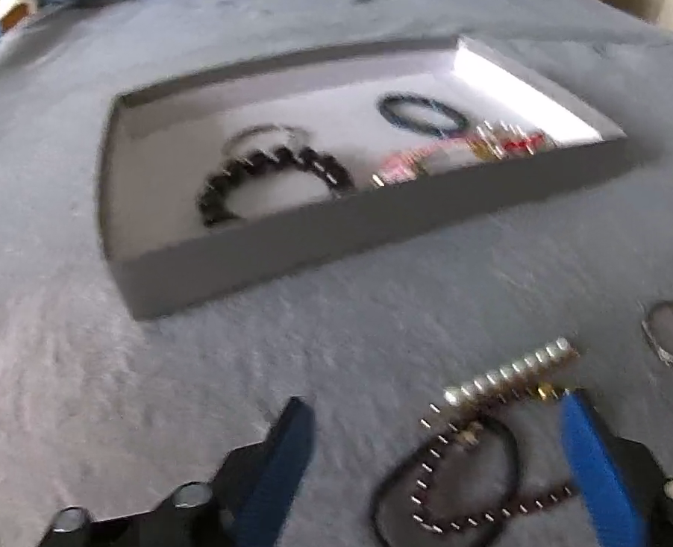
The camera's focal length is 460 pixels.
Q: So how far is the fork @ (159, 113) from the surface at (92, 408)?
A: No fork in view.
Q: Find the depth of the surface at (645, 197).
A: 9.6 inches.
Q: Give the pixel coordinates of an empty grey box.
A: Not in the image.
Q: Camera distance of the surface at (354, 204)?
A: 7.4 inches.
Q: Distance, the grey tray @ (364, 235) to the surface at (408, 454)?
A: 3.9 inches.
